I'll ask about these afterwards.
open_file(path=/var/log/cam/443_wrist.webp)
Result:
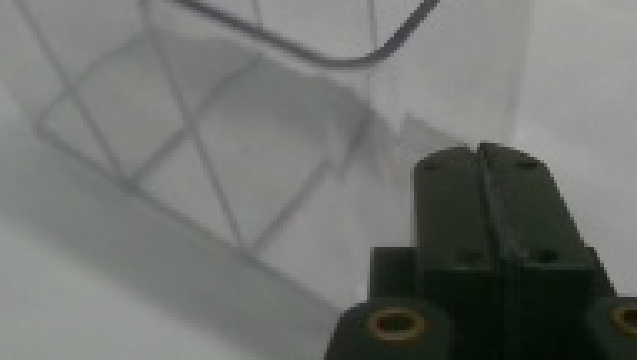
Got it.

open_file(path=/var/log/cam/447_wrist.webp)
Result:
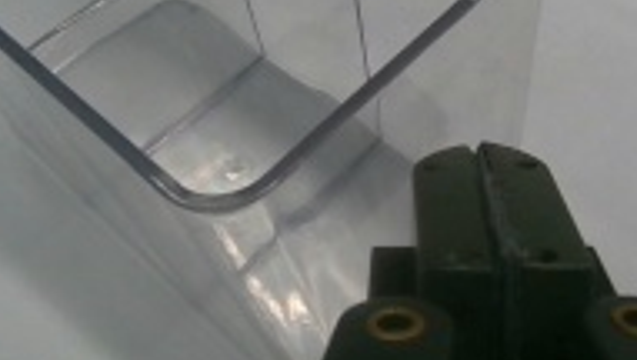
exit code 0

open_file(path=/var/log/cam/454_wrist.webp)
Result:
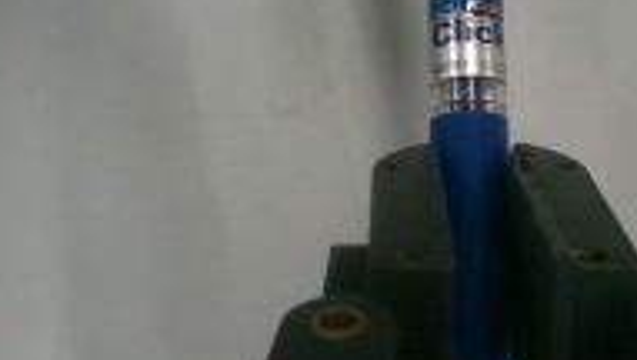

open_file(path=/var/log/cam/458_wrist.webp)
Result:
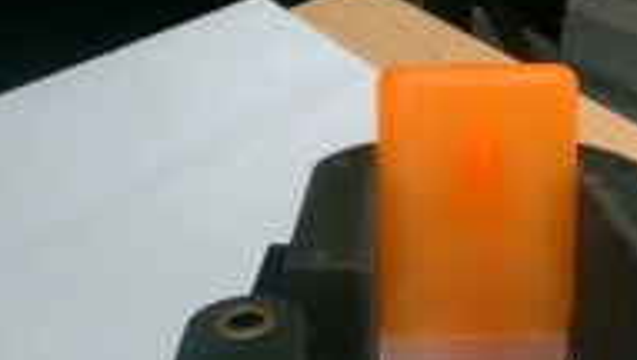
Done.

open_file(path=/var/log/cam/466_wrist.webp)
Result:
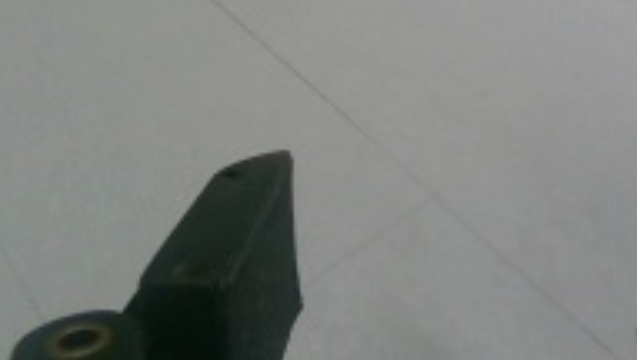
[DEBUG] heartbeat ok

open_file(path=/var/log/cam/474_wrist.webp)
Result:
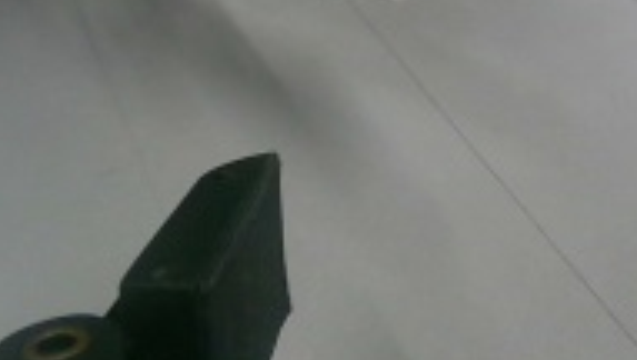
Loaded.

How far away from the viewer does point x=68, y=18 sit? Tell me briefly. Around 0.283 m.
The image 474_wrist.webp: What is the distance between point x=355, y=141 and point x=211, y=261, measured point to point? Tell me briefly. Looks like 0.155 m.
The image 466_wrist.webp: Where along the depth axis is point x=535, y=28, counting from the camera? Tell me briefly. Estimated at 0.222 m.
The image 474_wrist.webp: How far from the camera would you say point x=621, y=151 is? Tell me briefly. Estimated at 0.215 m.
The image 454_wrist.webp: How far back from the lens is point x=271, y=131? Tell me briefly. It's 0.174 m away.
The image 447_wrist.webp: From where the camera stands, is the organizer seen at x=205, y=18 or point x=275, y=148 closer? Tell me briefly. Point x=275, y=148 sits closer.
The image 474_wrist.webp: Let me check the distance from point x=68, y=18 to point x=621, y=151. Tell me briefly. It comes to 0.205 m.
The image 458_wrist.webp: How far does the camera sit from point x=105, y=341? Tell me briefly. Somewhere near 0.340 m.
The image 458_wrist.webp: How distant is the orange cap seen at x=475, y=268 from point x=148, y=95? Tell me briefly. Just about 0.425 m.
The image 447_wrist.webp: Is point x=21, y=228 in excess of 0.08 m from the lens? yep
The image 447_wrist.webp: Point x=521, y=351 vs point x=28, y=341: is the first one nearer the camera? yep
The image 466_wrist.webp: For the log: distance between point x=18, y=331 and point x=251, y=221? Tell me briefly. Close to 0.115 m.
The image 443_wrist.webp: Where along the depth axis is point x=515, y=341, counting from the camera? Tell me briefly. Point x=515, y=341 sits about 0.075 m away.
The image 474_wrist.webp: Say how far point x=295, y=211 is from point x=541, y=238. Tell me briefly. Looks like 0.071 m.
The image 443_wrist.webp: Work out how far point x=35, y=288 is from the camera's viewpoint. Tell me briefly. Its depth is about 0.186 m.
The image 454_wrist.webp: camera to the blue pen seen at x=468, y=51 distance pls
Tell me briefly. About 0.089 m from the camera.
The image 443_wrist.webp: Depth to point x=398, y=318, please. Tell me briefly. About 0.073 m from the camera.
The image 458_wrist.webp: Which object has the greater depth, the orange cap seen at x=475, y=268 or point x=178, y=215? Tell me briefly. Point x=178, y=215 sits farther back.
